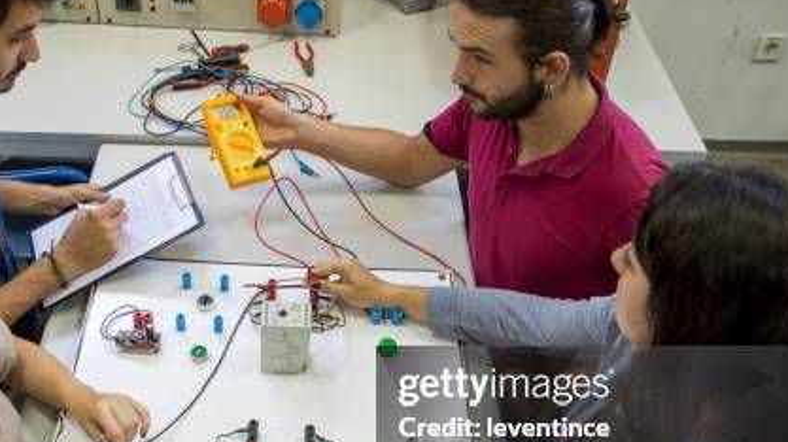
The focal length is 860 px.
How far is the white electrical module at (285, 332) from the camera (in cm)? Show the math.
Edges: (285, 299), (285, 374)
Actual span ≈ 11.7 cm
Span in pixels = 374 - 299 = 75 px
Distance = focal length × actual span / span in pixels = 860 × 11.7 / 75 = 134.2 cm
